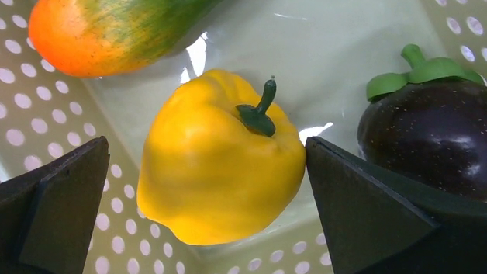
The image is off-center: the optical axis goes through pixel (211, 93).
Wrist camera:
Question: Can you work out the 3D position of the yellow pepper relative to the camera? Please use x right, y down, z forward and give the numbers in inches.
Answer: (0.2, 1.0, 5.1)

